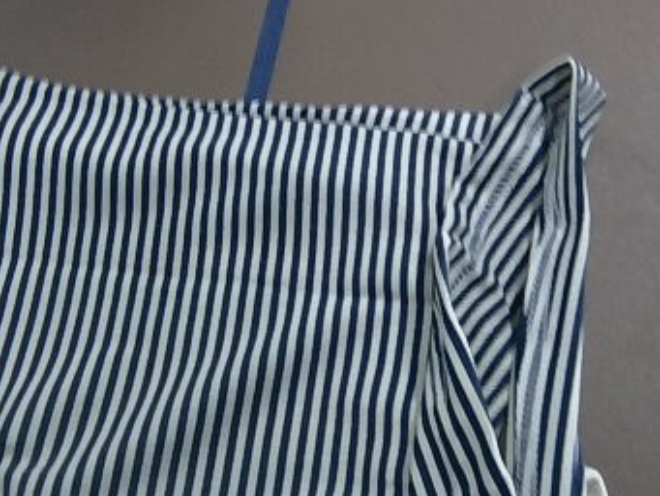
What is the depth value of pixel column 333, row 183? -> 35.1 cm
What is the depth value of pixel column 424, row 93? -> 38.4 cm
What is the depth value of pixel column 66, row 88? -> 39.2 cm
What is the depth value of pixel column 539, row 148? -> 34.8 cm
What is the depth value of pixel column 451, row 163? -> 36.0 cm
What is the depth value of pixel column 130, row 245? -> 35.5 cm
